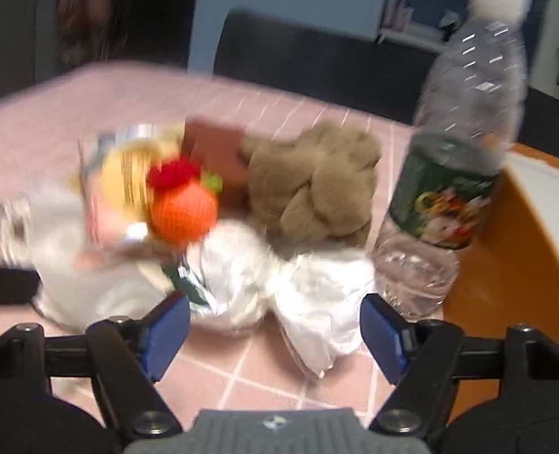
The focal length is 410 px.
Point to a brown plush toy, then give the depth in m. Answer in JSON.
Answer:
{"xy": [318, 182], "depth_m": 0.246}

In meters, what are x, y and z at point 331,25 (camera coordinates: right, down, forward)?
(0.244, -0.940, 1.808)

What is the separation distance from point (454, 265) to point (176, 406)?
19.2cm

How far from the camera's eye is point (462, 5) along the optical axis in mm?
2053

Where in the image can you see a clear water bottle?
[458, 171]

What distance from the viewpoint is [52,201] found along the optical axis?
29.0 centimetres

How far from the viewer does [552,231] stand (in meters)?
0.327

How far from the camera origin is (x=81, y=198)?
0.300 metres

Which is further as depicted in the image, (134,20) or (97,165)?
(134,20)

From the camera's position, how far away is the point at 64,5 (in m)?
2.363

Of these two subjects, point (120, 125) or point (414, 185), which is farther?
point (120, 125)

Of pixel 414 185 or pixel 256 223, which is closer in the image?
pixel 414 185

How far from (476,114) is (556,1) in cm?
196.8

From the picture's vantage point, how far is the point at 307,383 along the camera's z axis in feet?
0.748

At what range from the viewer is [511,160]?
1.011ft

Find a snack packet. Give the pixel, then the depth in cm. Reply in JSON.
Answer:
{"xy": [127, 171], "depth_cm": 30.1}

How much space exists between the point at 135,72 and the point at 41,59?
2.266m

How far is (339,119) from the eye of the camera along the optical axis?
636 mm

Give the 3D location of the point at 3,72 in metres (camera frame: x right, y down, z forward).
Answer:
(-1.704, -0.926, 2.056)

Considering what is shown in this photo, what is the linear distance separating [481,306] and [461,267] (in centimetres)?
4.8
